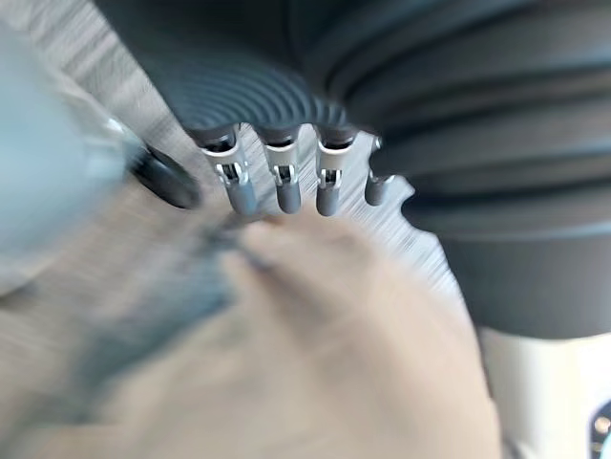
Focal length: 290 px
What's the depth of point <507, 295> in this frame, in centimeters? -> About 6.8cm.
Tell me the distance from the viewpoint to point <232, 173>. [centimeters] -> About 14.4cm.
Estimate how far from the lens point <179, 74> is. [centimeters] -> About 7.5cm.
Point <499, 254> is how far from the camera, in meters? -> About 0.064m.
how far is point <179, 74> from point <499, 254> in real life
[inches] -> About 3.5in.
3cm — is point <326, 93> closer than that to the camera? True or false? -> False.
